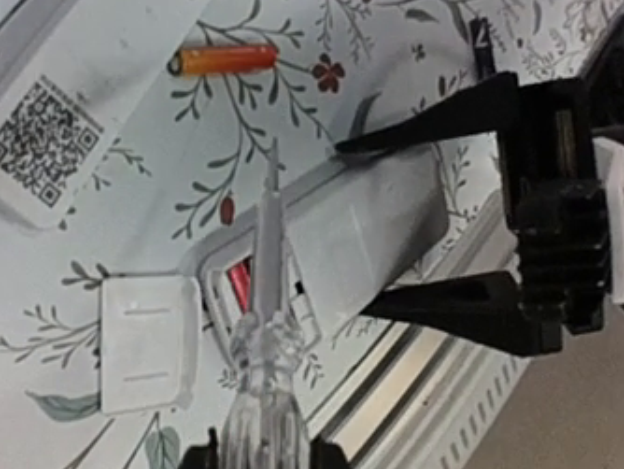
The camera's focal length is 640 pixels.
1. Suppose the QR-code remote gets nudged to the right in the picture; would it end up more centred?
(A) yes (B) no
(A)
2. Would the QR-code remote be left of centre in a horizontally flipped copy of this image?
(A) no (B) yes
(A)
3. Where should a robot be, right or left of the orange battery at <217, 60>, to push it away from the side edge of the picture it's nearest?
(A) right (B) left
(B)
